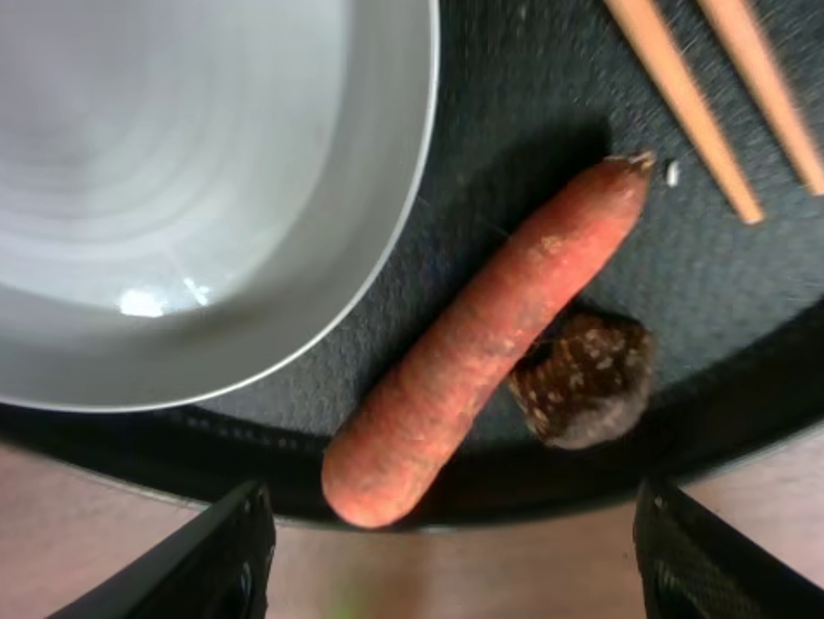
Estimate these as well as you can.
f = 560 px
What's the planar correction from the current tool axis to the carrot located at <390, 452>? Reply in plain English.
Move 1.7 cm to the left and 2.9 cm down.
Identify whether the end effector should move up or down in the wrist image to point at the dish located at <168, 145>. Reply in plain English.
Go up.
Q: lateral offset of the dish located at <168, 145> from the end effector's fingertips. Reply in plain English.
Roughly 6.8 cm to the left.
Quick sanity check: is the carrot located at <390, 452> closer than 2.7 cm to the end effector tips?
Nope.
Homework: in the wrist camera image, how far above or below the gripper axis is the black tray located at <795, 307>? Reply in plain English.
0.3 cm up in the tool frame.
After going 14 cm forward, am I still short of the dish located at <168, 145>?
Nope.
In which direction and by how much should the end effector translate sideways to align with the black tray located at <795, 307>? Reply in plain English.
Estimate: 9.6 cm to the right.
